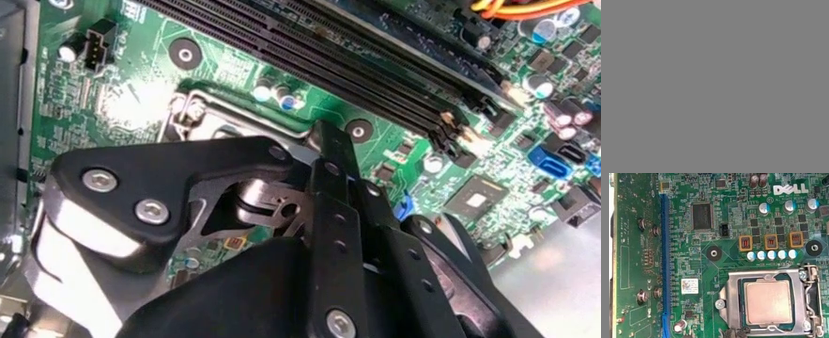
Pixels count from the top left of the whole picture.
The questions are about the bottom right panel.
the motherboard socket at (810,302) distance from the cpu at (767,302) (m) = 0.031
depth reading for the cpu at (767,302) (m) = 0.157
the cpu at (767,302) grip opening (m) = 0.032
